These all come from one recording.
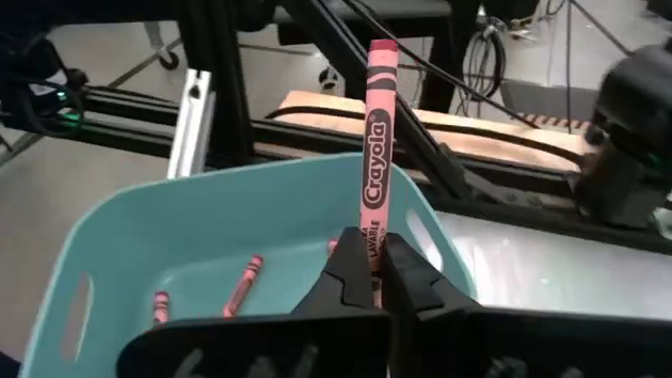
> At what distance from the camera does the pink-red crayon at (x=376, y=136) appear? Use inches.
3.8
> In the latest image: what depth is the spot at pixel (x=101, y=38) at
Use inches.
82.8
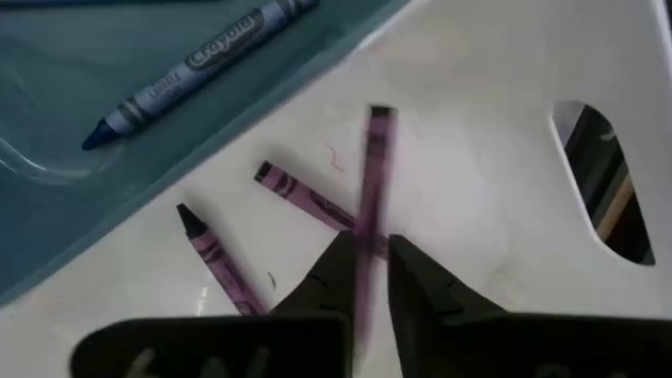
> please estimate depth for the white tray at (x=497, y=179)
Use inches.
5.5
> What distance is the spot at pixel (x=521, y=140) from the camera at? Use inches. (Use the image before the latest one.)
15.3
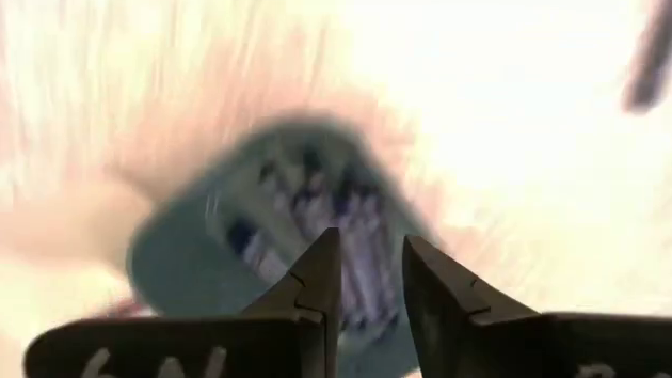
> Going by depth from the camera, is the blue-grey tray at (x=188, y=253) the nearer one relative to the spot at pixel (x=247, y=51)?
no
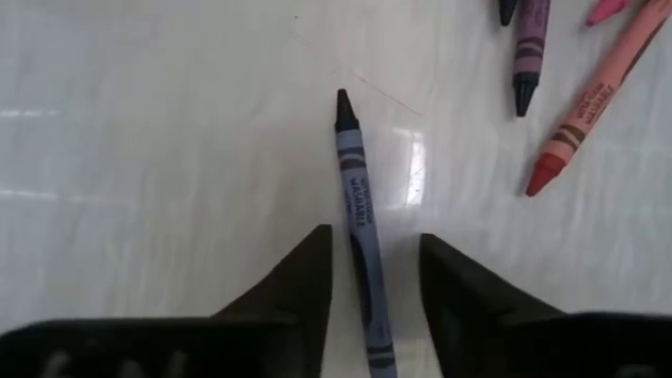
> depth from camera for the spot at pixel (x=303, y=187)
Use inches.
3.9
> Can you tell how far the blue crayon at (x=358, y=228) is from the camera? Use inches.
3.9
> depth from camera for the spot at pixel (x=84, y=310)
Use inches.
3.7
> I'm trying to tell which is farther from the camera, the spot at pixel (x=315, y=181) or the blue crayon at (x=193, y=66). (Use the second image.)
spot at pixel (x=315, y=181)
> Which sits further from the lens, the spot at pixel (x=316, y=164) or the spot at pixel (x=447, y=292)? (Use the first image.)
spot at pixel (x=316, y=164)
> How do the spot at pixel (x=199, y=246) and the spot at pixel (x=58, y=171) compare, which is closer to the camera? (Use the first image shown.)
spot at pixel (x=199, y=246)
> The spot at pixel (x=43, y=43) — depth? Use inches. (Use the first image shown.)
13.4
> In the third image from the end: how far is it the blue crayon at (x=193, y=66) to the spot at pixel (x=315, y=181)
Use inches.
2.2
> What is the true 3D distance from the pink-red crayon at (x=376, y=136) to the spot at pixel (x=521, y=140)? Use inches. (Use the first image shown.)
14.1
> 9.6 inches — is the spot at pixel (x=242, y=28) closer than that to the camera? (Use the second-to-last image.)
yes
